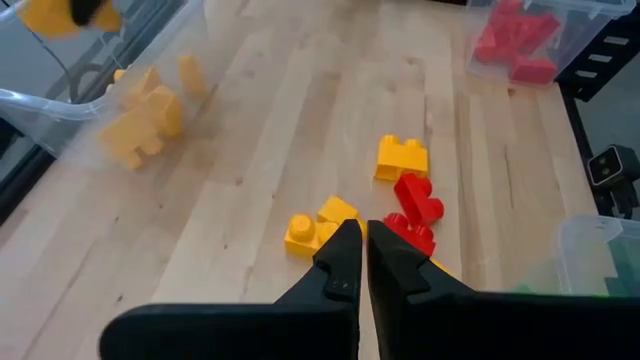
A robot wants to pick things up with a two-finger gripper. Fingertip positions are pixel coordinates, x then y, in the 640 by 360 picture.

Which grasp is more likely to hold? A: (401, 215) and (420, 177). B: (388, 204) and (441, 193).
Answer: B

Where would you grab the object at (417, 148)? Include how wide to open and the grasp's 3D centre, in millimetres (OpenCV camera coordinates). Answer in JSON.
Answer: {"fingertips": [[390, 197], [436, 194]], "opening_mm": 62, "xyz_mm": [117, 17, 418]}

